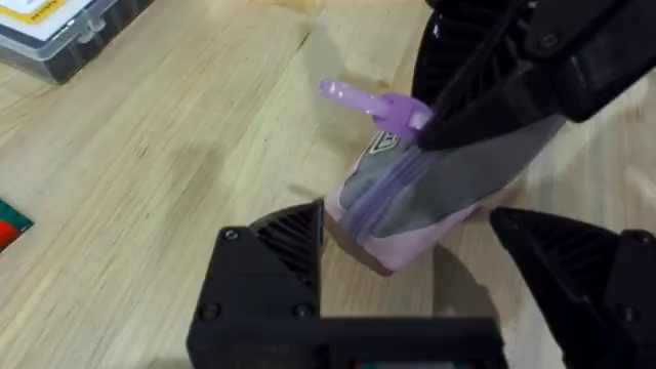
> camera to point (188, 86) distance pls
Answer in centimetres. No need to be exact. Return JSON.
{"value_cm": 30}
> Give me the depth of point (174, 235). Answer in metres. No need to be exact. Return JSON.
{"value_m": 0.24}
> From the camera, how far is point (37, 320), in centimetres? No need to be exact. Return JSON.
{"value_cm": 21}
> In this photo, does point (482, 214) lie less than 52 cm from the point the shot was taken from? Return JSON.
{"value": true}
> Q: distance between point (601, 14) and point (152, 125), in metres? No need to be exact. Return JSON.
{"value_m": 0.27}
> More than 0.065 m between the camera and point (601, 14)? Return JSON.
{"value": true}
